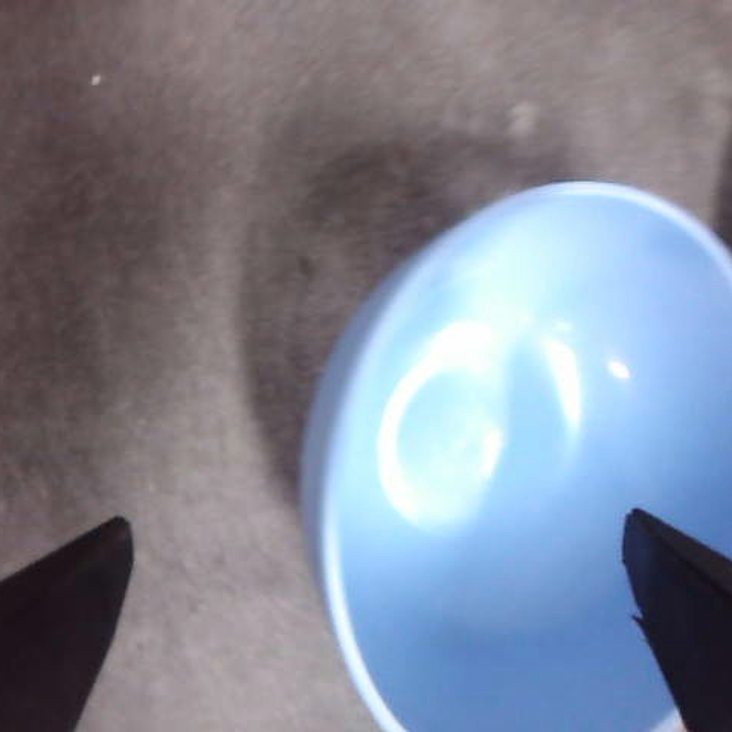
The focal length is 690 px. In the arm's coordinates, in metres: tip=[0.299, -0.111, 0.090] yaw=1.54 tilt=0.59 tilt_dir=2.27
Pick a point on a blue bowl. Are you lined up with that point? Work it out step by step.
Blue bowl: at (563, 369)
Where the gripper would land: (273, 485)
Offset right in the picture ≈ 0.085 m
Offset up in the picture ≈ 0.030 m
Picture right, in the arm's axes = (cos(yaw), sin(yaw)) = (cos(1.54), sin(1.54)) = (0.031, 1.000)
Picture up, in the arm's axes = (-sin(yaw), cos(yaw)) = (-1.000, 0.031)
Move = offset right × picture right + offset up × picture up = 0.085 × (0.031, 1.000) + 0.030 × (-1.000, 0.031) = (-0.027, 0.086) m
Goal = tip + move = (0.299, -0.111) + (-0.027, 0.086) = (0.272, -0.025) m
Distance to move = √((-0.027)² + 0.086²) = 0.090 m
Lined up (within 0.02 m)? 0.090 ≥ 0.02, so no
